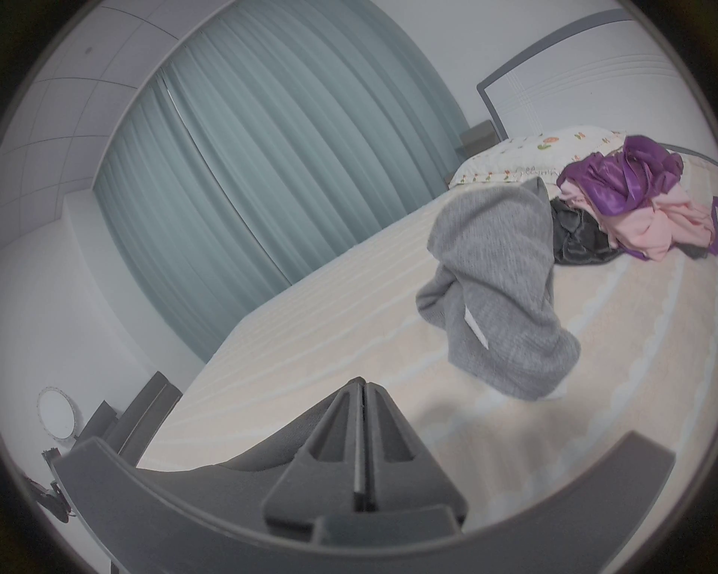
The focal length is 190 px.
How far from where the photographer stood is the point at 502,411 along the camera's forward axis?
11.5cm

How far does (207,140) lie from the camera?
0.96 meters

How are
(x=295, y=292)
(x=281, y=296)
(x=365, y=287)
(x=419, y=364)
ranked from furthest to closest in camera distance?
1. (x=281, y=296)
2. (x=295, y=292)
3. (x=365, y=287)
4. (x=419, y=364)

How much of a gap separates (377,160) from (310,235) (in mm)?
661

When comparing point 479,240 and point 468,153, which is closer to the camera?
point 479,240

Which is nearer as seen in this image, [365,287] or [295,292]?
[365,287]

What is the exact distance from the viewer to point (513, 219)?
15.6cm

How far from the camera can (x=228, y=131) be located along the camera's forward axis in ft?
3.15

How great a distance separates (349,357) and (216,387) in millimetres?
493

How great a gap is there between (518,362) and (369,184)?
1275mm

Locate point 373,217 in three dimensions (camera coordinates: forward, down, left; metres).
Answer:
(1.240, -0.461, -0.099)

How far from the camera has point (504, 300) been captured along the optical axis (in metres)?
0.13

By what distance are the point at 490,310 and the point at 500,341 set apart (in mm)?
26

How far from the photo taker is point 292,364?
35.3 centimetres

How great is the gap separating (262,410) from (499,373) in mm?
344

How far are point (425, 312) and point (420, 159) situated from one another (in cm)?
126.6

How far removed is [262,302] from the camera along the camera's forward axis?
1.49 m

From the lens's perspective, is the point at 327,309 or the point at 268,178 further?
the point at 268,178

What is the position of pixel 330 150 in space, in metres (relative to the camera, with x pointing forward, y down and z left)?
(1.067, -0.866, 0.180)

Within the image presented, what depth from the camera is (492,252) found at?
0.475 ft

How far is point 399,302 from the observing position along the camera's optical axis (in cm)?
33.3

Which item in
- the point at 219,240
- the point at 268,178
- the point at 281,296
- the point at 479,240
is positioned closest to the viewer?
the point at 479,240

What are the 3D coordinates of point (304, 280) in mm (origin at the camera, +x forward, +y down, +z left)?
(1020, -35, 289)
